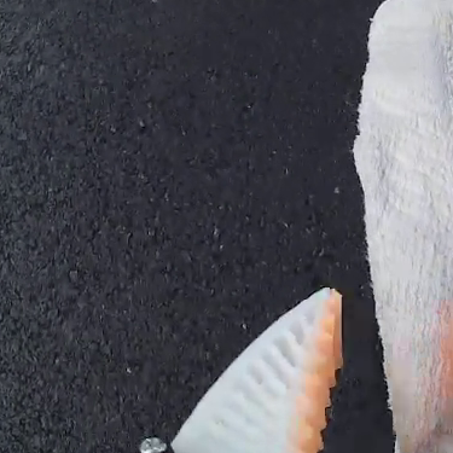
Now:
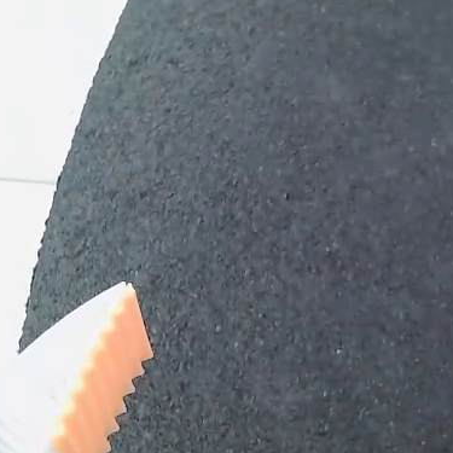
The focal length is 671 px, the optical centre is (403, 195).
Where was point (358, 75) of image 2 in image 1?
out of view
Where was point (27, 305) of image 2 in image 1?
out of view
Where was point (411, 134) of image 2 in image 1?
out of view
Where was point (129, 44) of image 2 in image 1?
out of view
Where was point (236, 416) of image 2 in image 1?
out of view
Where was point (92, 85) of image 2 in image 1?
out of view
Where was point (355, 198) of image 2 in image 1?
out of view
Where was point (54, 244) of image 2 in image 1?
out of view
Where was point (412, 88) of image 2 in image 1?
out of view
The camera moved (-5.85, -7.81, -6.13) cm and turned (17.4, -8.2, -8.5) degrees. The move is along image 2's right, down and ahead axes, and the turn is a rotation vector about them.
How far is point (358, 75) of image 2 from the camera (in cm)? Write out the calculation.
Match in image 1: out of view, so can't triangulate
Depth ≈ 30.3 cm
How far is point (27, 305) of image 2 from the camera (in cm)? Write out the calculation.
Match in image 1: out of view, so can't triangulate
Depth ≈ 23.7 cm
